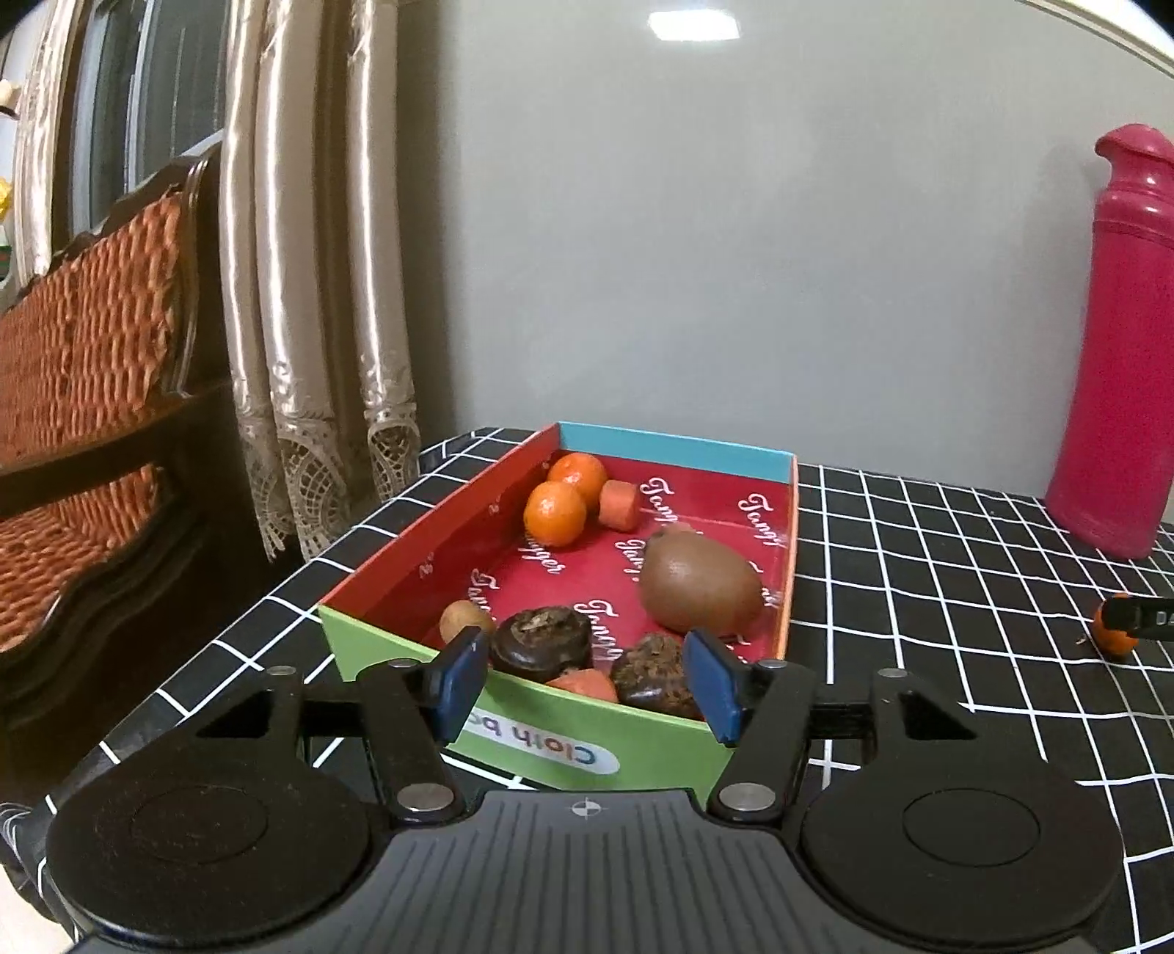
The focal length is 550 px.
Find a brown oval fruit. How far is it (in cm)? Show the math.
Location: (700, 584)
Edge pixels: (642, 564), (762, 613)
Span in pixels = sqrt((762 - 642)^2 + (613 - 564)^2) = 130 px
Actual span: about 6.2 cm
Depth = focal length * actual span / span in pixels = 550 * 6.2 / 130 = 26.2 cm
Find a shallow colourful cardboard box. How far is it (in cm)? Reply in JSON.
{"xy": [558, 742], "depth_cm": 16.6}
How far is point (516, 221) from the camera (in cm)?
51.1
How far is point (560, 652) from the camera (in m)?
0.219
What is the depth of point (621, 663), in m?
0.216
